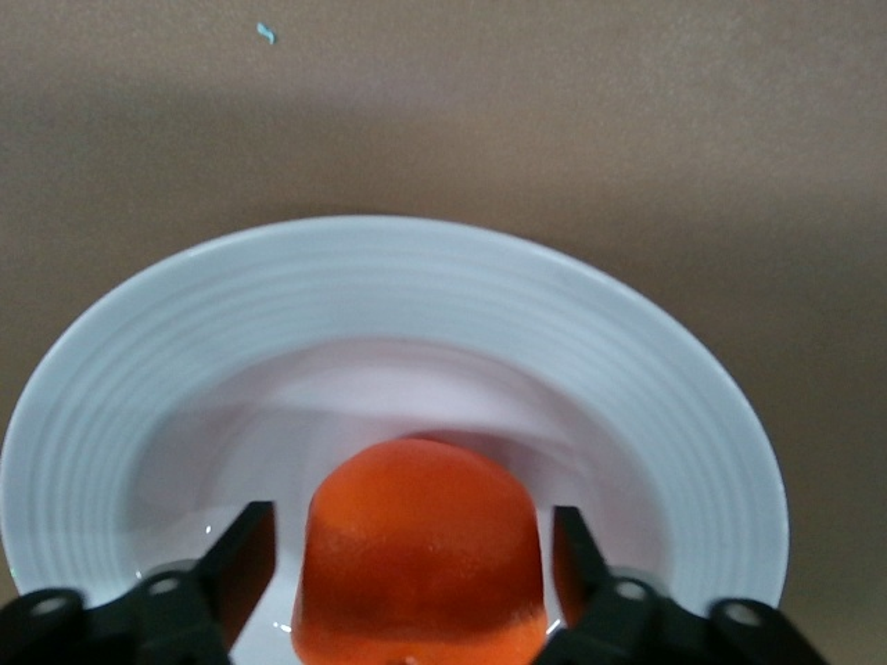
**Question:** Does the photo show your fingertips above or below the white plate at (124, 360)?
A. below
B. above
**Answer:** A

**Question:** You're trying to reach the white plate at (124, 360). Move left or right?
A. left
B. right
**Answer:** A

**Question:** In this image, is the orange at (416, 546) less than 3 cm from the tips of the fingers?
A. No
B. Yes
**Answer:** A

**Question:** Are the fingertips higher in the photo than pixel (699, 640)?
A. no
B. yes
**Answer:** B

